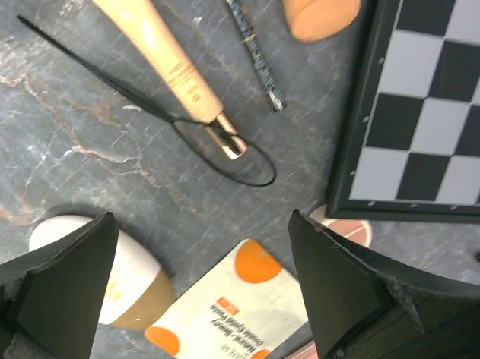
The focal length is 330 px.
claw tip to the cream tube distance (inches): 4.0
